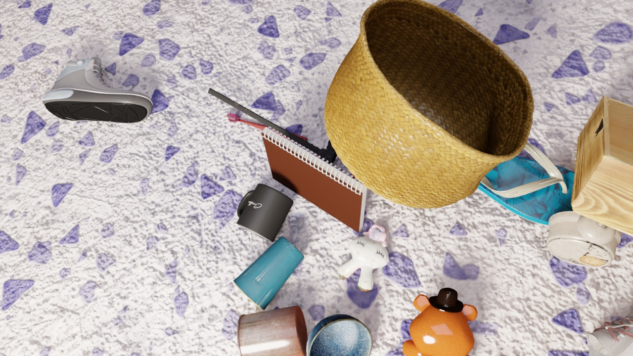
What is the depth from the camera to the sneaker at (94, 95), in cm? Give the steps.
Edges: (42, 98), (150, 98)
True size parallel to the image plane ~ 24.8 cm
Apparent size = 150 - 42 = 108 px
Focal length ~ 450 px
Depth = focal length * true size / apparent size = 450 * 24.8 / 108 = 103.3 cm
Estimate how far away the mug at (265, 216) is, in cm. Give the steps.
Edges: (274, 188), (252, 231)
True size parallel to the image plane ~ 9.3 cm
Apparent size = sqrt((274 - 252)**2 + (231 - 188)**2) = 48 px
Depth = focal length * true size / apparent size = 450 * 9.3 / 48 = 87.2 cm
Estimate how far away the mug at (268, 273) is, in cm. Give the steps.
Edges: (294, 246), (246, 296)
True size parallel to the image plane ~ 12.8 cm
Apparent size = sqrt((294 - 246)**2 + (296 - 246)**2) = 69 px
Depth = focal length * true size / apparent size = 450 * 12.8 / 69 = 83.5 cm
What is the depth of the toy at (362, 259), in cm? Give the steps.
Edges: (376, 224), (343, 278)
True size parallel to the image plane ~ 11.6 cm
Apparent size = sqrt((376 - 343)**2 + (278 - 224)**2) = 63 px
Depth = focal length * true size / apparent size = 450 * 11.6 / 63 = 82.9 cm
